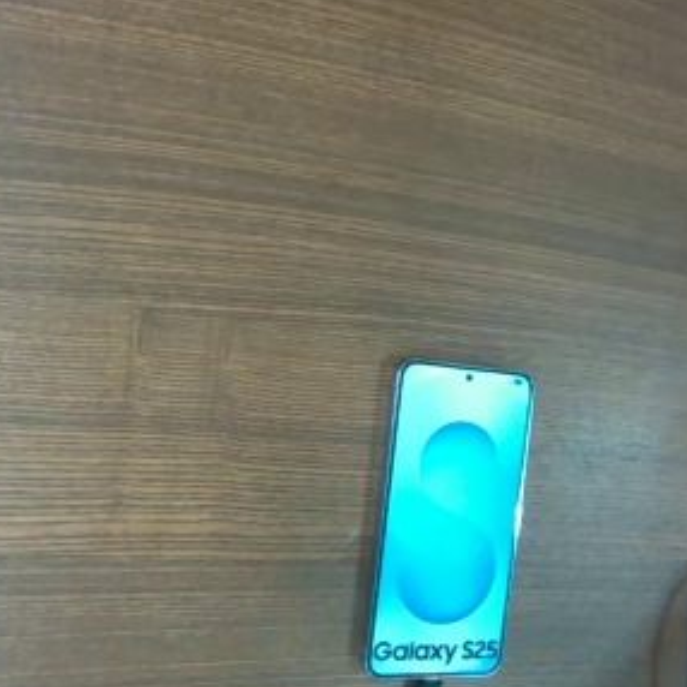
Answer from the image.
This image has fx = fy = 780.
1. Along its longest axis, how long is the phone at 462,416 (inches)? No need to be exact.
I make the phone at 462,416 about 6 inches.
